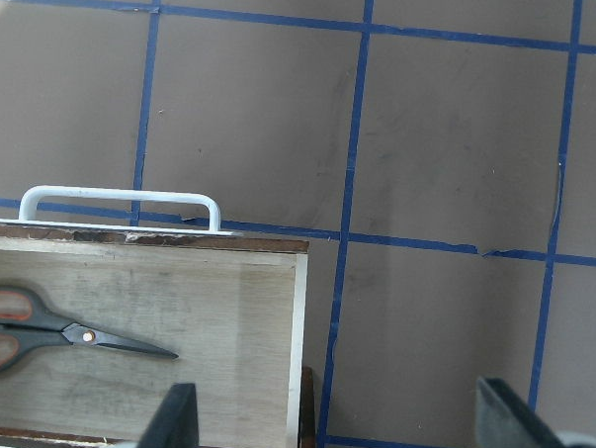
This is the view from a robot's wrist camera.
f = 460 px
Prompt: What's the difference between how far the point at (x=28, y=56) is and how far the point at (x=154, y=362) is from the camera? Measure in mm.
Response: 119 mm

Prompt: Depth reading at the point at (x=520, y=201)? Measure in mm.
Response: 518 mm

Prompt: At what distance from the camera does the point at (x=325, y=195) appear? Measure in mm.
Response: 523 mm

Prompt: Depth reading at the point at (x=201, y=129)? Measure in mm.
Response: 524 mm

